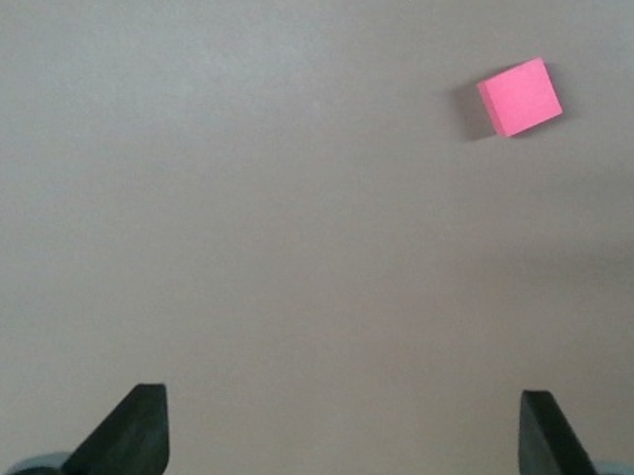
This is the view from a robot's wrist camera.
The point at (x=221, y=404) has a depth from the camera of 29.3 in.
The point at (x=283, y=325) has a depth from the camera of 28.0 in.
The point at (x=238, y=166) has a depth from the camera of 26.7 in.
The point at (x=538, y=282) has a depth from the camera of 25.8 in.
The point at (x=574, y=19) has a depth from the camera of 23.2 in.
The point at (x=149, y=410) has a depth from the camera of 5.8 in.
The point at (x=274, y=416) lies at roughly 29.1 in from the camera.
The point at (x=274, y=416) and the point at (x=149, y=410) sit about 24.3 in from each other.
